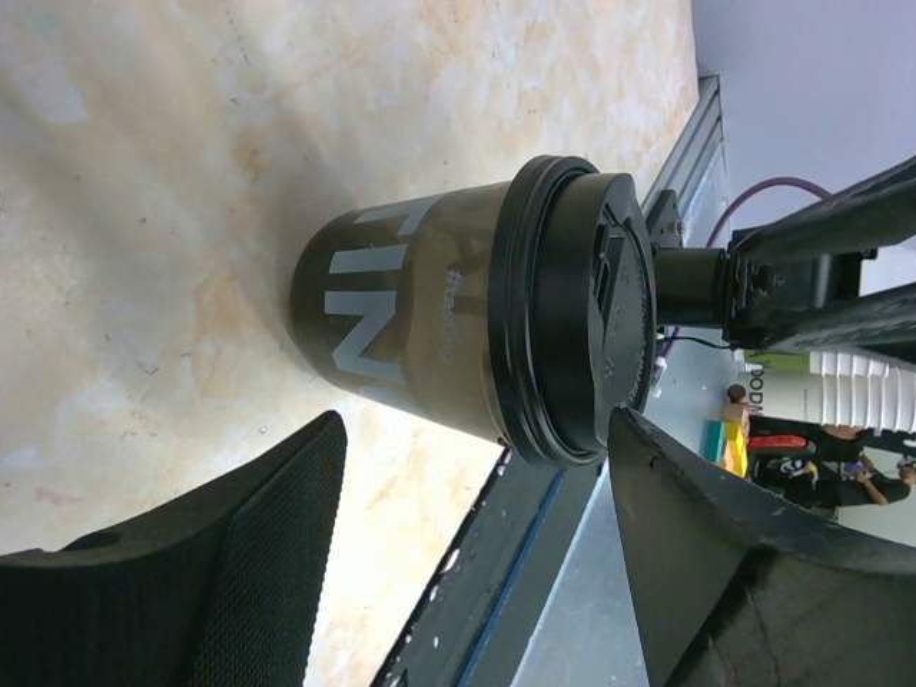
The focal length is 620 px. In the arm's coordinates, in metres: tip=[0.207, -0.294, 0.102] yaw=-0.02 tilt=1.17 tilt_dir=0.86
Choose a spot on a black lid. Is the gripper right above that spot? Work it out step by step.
Black lid: at (570, 289)
Going straight down, the gripper lands at: (242, 391)
Error right in the image ≈ 0.010 m
Error up in the image ≈ 0.032 m
Image right, in the arm's axes = (cos(yaw), sin(yaw)) = (cos(-0.02), sin(-0.02)) = (1.000, -0.020)
Image up, in the arm's axes = (-sin(yaw), cos(yaw)) = (0.020, 1.000)
Move = error right * image right + error up * image up = 0.010 * (1.000, -0.020) + 0.032 * (0.020, 1.000) = (0.011, 0.032) m
Goal = tip + move = (0.207, -0.294) + (0.011, 0.032) = (0.218, -0.262) m
Length of the move = sqrt(0.011^2 + 0.032^2) = 0.034 m
Lined up (within 0.02 m)? 0.034 >= 0.02, so no
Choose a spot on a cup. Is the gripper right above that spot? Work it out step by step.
Cup: at (473, 308)
Going straight down, the gripper lands at: (242, 391)
Error right in the image ≈ 0.003 m
Error up in the image ≈ 0.028 m
Image right, in the arm's axes = (cos(yaw), sin(yaw)) = (cos(-0.02), sin(-0.02)) = (1.000, -0.020)
Image up, in the arm's axes = (-sin(yaw), cos(yaw)) = (0.020, 1.000)
Move = error right * image right + error up * image up = 0.003 * (1.000, -0.020) + 0.028 * (0.020, 1.000) = (0.004, 0.028) m
Goal = tip + move = (0.207, -0.294) + (0.004, 0.028) = (0.211, -0.266) m
Length of the move = sqrt(0.004^2 + 0.028^2) = 0.028 m
Lined up (within 0.02 m)? 0.028 >= 0.02, so no
